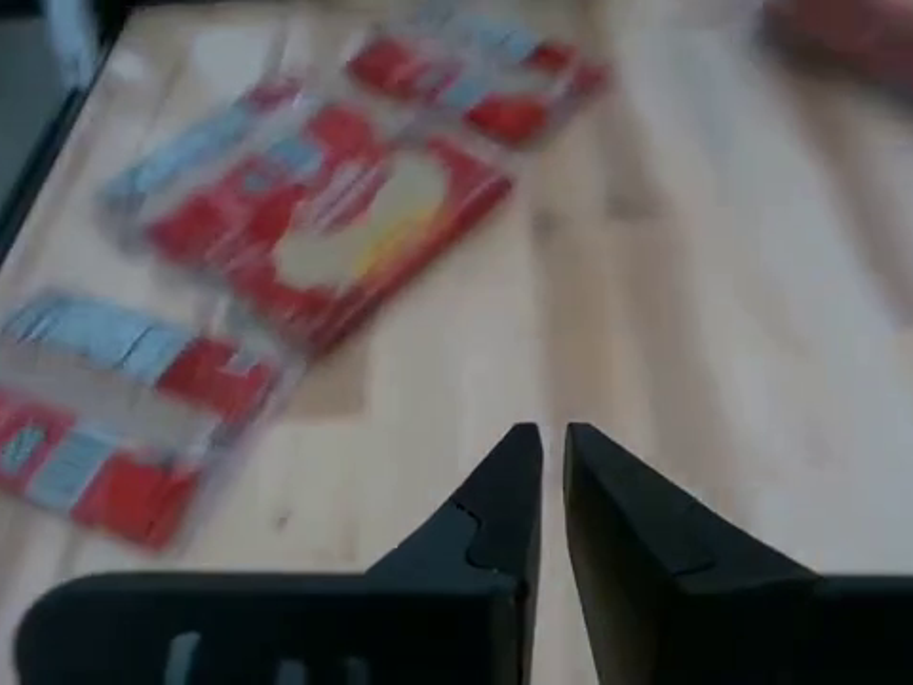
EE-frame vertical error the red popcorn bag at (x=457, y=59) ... 9.2 cm up
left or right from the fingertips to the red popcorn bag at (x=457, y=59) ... left
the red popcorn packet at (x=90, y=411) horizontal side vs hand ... left
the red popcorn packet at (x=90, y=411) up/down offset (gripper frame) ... 8.1 cm down
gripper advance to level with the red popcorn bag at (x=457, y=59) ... 37.8 cm
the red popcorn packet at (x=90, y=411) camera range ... 30.3 cm
